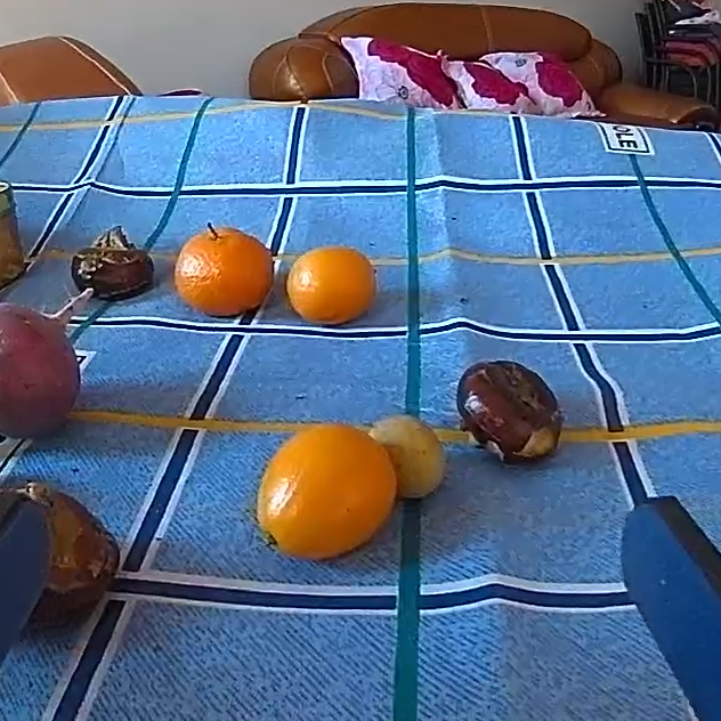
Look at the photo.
If a plate must go to the left of both the oval orange fruit at column 326, row 484 and the purple round fruit at column 10, row 361 in the image, which one must it go beside, the oval orange fruit at column 326, row 484 or the purple round fruit at column 10, row 361?
(A) the oval orange fruit (B) the purple round fruit
Answer: B
If the photo were rotated 90 degrees clockwise, would the oval orange fruit at column 326, row 484 appear above or below the purple round fruit at column 10, row 361?
(A) above (B) below
Answer: B
If a tracker's offset is estimated x minus true x (rightward positive), and it put the estimate on the smaller orange at column 333, row 278 when the truth was the brown wrinkled fruit at column 510, row 412, is the offset negative or positive?
(A) positive (B) negative
Answer: B
To avoid crossing, the arm entering from the image's left edge should take which object, the smaller orange at column 333, row 278 or the brown wrinkled fruit at column 510, row 412?
(A) the brown wrinkled fruit (B) the smaller orange
Answer: B
